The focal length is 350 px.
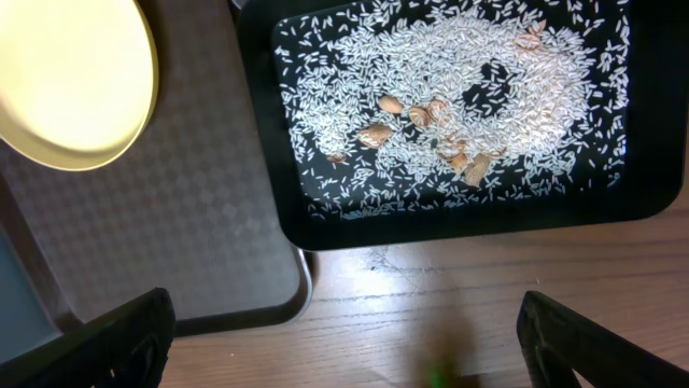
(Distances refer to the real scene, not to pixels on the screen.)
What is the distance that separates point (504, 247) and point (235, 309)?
258mm

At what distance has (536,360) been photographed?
86 millimetres

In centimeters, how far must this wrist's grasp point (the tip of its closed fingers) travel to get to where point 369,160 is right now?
19.9

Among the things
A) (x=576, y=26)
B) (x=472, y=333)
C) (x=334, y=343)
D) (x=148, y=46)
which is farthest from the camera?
(x=334, y=343)

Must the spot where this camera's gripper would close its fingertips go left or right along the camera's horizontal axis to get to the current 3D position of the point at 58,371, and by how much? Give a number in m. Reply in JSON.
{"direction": "left", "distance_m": 0.048}

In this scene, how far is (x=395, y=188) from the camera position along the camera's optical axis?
0.29m

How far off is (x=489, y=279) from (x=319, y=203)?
0.16m

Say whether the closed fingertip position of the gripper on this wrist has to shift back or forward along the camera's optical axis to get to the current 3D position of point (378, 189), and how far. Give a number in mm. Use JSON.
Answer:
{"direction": "forward", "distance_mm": 194}

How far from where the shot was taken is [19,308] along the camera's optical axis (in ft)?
1.22

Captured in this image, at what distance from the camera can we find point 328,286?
32.4cm

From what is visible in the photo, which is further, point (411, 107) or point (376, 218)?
point (376, 218)

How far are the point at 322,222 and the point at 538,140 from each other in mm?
182

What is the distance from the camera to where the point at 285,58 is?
27.2 centimetres

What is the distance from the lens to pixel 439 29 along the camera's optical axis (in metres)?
0.25

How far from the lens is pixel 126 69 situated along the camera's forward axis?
29.4 cm

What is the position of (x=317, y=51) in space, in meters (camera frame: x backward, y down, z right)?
(-0.267, -0.108, -0.018)

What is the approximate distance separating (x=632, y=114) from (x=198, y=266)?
38.0cm

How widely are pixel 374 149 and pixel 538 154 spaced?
12.4 centimetres

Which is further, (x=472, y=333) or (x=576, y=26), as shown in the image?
(x=472, y=333)

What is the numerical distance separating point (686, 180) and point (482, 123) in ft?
0.50

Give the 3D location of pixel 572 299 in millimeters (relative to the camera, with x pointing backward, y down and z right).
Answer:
(-292, 90, 195)

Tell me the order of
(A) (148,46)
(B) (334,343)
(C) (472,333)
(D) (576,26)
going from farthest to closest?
1. (B) (334,343)
2. (C) (472,333)
3. (A) (148,46)
4. (D) (576,26)

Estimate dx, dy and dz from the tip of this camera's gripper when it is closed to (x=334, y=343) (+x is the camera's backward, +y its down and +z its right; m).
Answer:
(-0.246, 0.113, -0.006)

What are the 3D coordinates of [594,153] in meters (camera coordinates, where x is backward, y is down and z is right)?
(-0.256, -0.028, 0.188)

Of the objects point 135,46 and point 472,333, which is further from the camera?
point 472,333

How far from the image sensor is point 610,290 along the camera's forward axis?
11.23 inches

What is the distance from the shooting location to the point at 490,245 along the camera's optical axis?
290 mm
